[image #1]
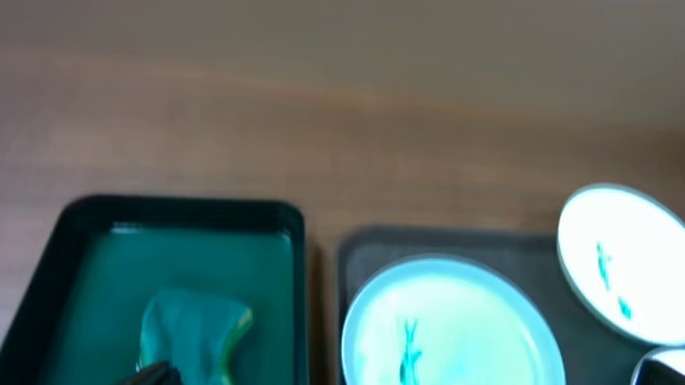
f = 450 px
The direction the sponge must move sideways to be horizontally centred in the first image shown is right.
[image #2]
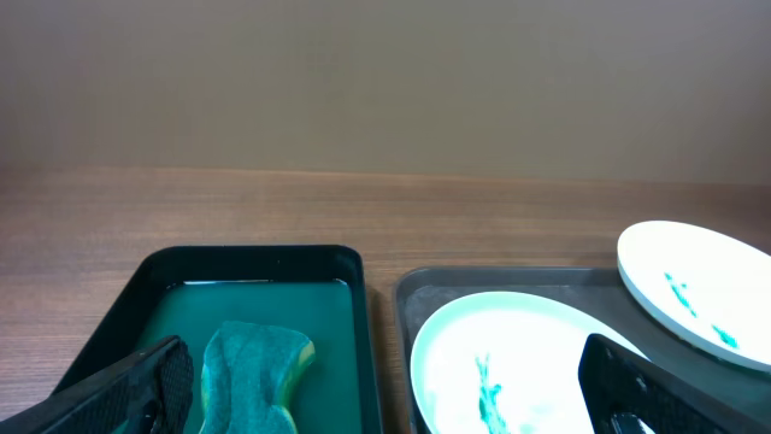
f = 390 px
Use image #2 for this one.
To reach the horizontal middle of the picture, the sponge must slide right.
